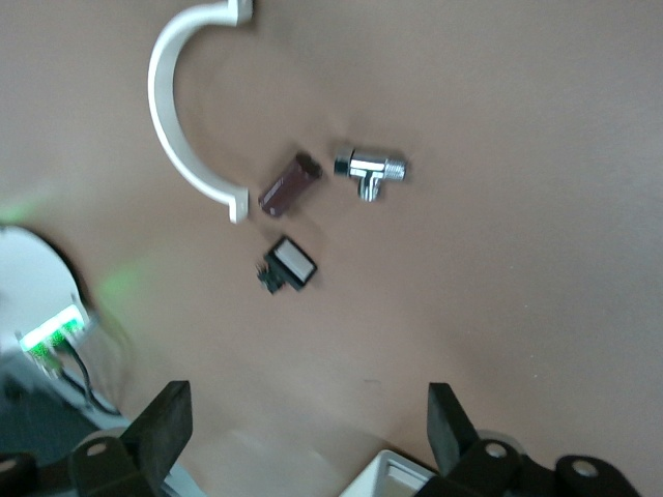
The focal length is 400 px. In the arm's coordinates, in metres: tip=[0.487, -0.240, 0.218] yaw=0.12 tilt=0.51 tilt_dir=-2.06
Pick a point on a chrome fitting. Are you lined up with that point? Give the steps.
Chrome fitting: pixel (372, 172)
Where the gripper would land: (401, 204)
Gap right in the picture ≈ -0.023 m
Gap up in the picture ≈ 0.034 m
Picture right, in the arm's axes = (cos(yaw), sin(yaw)) = (cos(0.12), sin(0.12)) = (0.993, 0.120)
Picture up, in the arm's axes = (-sin(yaw), cos(yaw)) = (-0.120, 0.993)
Move = gap right * picture right + gap up * picture up = -0.023 * (0.993, 0.120) + 0.034 * (-0.120, 0.993) = (-0.027, 0.031) m
Goal = tip + move = (0.487, -0.240) + (-0.027, 0.031) = (0.460, -0.209) m
Distance to move = sqrt((-0.027)^2 + 0.031^2) = 0.041 m
Lined up (within 0.02 m)? 0.041 >= 0.02, so no
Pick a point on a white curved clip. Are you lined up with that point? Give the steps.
White curved clip: pixel (164, 108)
Where the gripper would land: (401, 204)
Gap right in the picture ≈ -0.220 m
Gap up in the picture ≈ 0.077 m
Picture right, in the arm's axes = (cos(yaw), sin(yaw)) = (cos(0.12), sin(0.12)) = (0.993, 0.120)
Picture up, in the arm's axes = (-sin(yaw), cos(yaw)) = (-0.120, 0.993)
Move = gap right * picture right + gap up * picture up = -0.220 * (0.993, 0.120) + 0.077 * (-0.120, 0.993) = (-0.228, 0.050) m
Goal = tip + move = (0.487, -0.240) + (-0.228, 0.050) = (0.259, -0.190) m
Distance to move = sqrt((-0.228)^2 + 0.050^2) = 0.233 m
Lined up (within 0.02 m)? 0.233 >= 0.02, so no
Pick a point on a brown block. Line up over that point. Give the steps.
Brown block: pixel (289, 183)
Where the gripper would land: (401, 204)
Gap right in the picture ≈ -0.093 m
Gap up in the picture ≈ 0.020 m
Picture right, in the arm's axes = (cos(yaw), sin(yaw)) = (cos(0.12), sin(0.12)) = (0.993, 0.120)
Picture up, in the arm's axes = (-sin(yaw), cos(yaw)) = (-0.120, 0.993)
Move = gap right * picture right + gap up * picture up = -0.093 * (0.993, 0.120) + 0.020 * (-0.120, 0.993) = (-0.095, 0.009) m
Goal = tip + move = (0.487, -0.240) + (-0.095, 0.009) = (0.392, -0.231) m
Distance to move = sqrt((-0.095)^2 + 0.009^2) = 0.095 m
Lined up before moving (within 0.02 m)? 0.095 >= 0.02, so no
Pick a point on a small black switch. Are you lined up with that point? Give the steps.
Small black switch: pixel (290, 265)
Where the gripper would land: (401, 204)
Gap right in the picture ≈ -0.100 m
Gap up in the picture ≈ -0.064 m
Picture right, in the arm's axes = (cos(yaw), sin(yaw)) = (cos(0.12), sin(0.12)) = (0.993, 0.120)
Picture up, in the arm's axes = (-sin(yaw), cos(yaw)) = (-0.120, 0.993)
Move = gap right * picture right + gap up * picture up = -0.100 * (0.993, 0.120) + (-0.064) * (-0.120, 0.993) = (-0.092, -0.076) m
Goal = tip + move = (0.487, -0.240) + (-0.092, -0.076) = (0.395, -0.316) m
Distance to move = sqrt((-0.092)^2 + (-0.076)^2) = 0.119 m
Lined up (within 0.02 m)? 0.119 >= 0.02, so no
